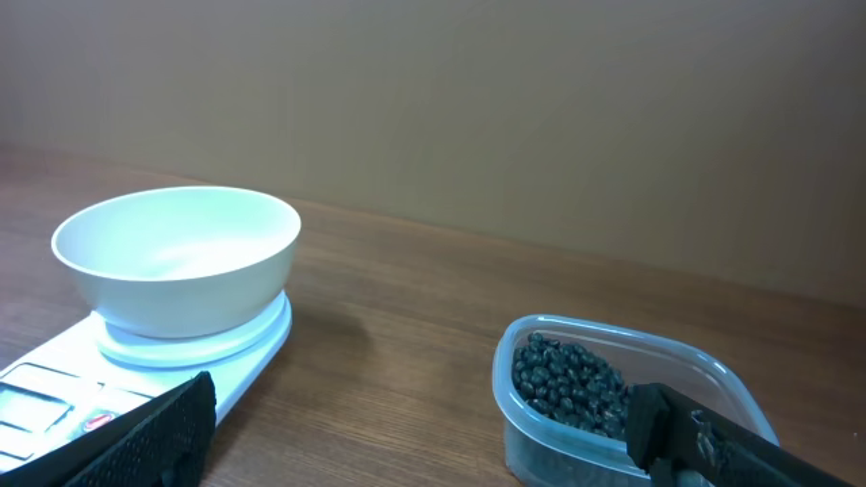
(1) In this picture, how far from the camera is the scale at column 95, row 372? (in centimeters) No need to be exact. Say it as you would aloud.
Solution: Thirty centimetres
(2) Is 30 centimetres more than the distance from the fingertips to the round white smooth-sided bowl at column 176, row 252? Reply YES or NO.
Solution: NO
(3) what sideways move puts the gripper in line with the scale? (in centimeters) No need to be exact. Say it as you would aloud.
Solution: Left twenty-three centimetres
